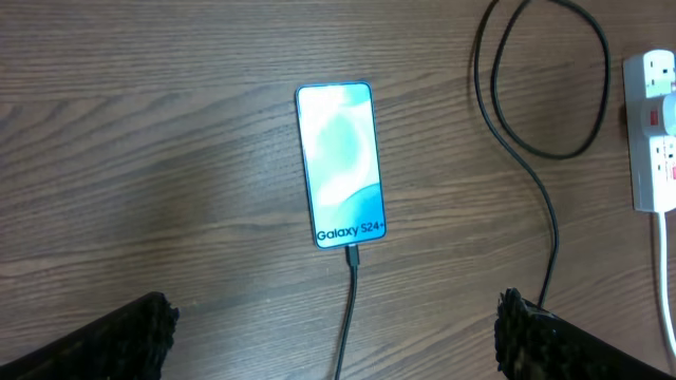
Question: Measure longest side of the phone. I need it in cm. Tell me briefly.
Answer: I make the phone about 15.7 centimetres.

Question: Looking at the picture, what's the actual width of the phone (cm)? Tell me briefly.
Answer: About 7.5 centimetres, judging by the image.

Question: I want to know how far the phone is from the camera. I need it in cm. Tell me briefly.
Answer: I'd estimate 33.2 centimetres.

